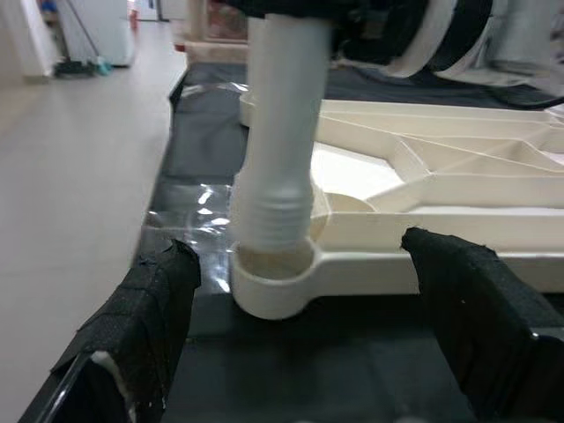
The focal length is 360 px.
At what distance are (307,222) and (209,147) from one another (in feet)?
0.726

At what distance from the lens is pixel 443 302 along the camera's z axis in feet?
0.276

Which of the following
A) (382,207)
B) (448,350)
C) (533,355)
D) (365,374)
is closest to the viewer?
(533,355)

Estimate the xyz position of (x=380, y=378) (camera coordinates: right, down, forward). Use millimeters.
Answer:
(53, 92, 196)

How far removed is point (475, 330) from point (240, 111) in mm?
451

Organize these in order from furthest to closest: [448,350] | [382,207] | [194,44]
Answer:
1. [194,44]
2. [382,207]
3. [448,350]

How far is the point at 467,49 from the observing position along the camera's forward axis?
0.596ft

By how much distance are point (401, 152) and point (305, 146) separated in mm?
221

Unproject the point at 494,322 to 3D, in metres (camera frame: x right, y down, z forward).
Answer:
(0.040, 0.021, 0.067)

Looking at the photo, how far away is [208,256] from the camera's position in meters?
0.262

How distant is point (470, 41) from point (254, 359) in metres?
0.203

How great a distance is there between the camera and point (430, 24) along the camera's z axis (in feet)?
0.532

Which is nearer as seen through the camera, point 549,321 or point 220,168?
point 549,321

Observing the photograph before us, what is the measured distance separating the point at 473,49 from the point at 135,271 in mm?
193

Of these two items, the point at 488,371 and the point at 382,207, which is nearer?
the point at 488,371

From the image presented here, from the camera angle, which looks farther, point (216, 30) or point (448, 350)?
point (216, 30)

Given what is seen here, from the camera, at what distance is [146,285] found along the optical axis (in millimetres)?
73

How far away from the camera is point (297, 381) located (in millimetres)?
192

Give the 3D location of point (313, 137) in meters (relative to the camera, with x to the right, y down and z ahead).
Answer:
(0.015, -0.038, 0.184)

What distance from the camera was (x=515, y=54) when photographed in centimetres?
18.0

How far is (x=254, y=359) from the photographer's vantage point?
199 mm

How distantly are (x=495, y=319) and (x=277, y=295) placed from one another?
15.1cm

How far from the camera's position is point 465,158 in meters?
0.360
